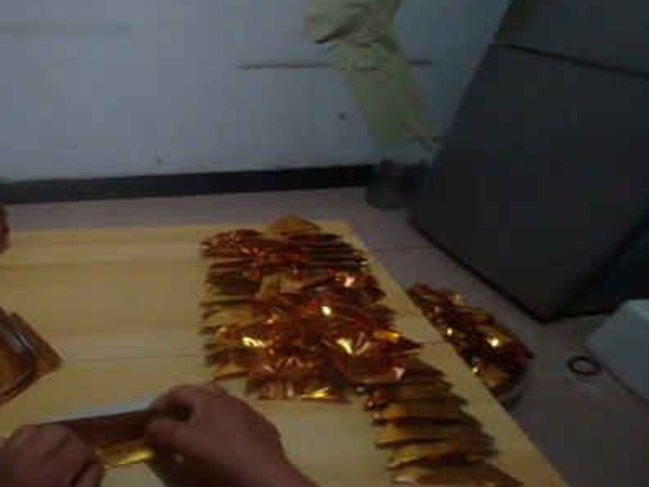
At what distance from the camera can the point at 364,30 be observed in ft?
5.290

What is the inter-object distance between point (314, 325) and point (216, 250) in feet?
0.694

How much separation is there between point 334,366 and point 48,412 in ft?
0.883

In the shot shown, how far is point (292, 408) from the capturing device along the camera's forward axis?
0.485 metres

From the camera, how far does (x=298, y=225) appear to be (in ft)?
2.535

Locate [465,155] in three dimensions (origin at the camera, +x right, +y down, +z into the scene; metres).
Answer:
(0.364, -0.324, 1.601)

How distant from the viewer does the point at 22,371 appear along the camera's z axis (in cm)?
42.5

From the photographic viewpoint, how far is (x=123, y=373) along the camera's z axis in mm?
468

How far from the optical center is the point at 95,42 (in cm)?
138.1

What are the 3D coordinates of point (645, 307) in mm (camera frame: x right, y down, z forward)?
(633, 175, 1345)

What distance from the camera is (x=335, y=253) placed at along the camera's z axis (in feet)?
2.323

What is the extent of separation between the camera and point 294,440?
17.92 inches

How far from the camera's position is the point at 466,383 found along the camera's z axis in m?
0.559

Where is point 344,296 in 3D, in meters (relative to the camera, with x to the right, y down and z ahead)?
(0.018, 0.076, 0.597)
